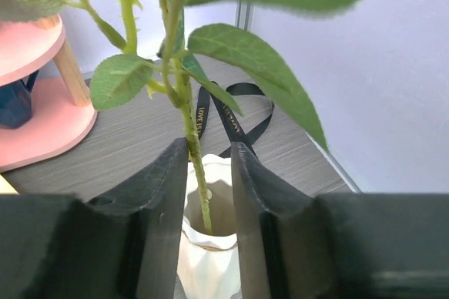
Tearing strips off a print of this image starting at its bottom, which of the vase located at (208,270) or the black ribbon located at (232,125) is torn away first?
the vase
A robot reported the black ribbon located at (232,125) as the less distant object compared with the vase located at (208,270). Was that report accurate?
no
